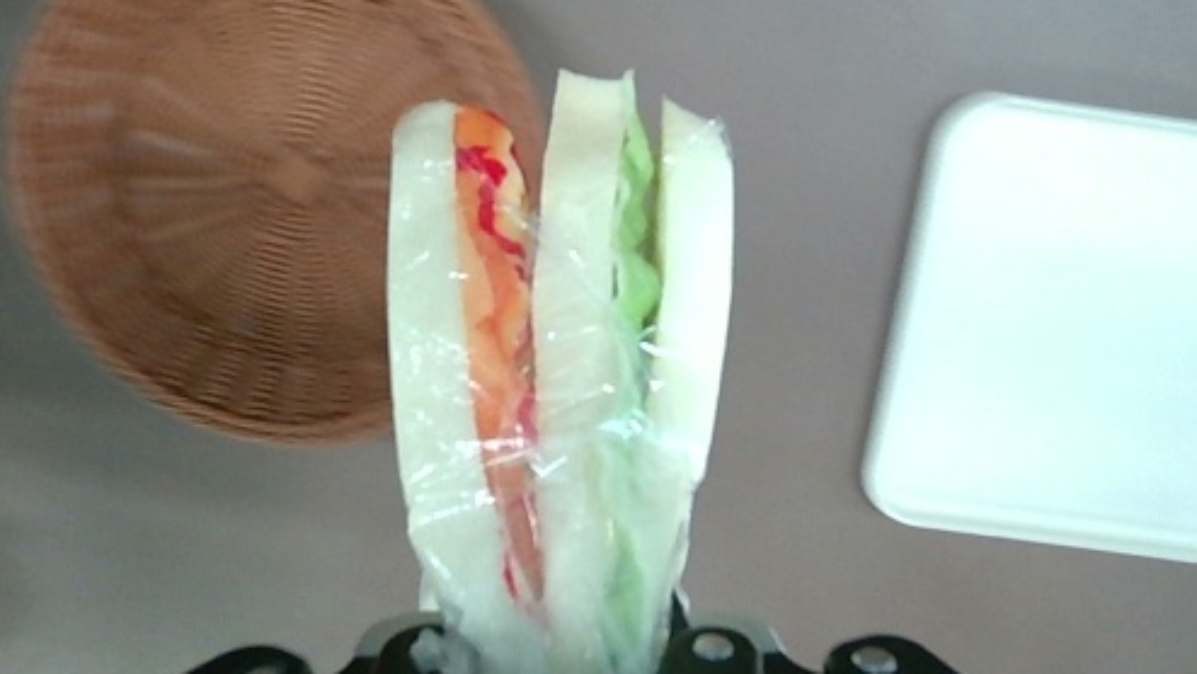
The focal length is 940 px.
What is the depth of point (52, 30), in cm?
48.2
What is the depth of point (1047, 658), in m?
0.614
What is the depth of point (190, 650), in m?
0.632
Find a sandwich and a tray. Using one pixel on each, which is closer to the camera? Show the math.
Sandwich: at (558, 401), depth ~ 13.2 cm
Tray: at (1176, 340), depth ~ 55.6 cm
Compare the depths: 13.2 < 55.6
Answer: sandwich
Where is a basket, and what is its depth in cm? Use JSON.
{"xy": [231, 158], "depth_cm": 53.8}
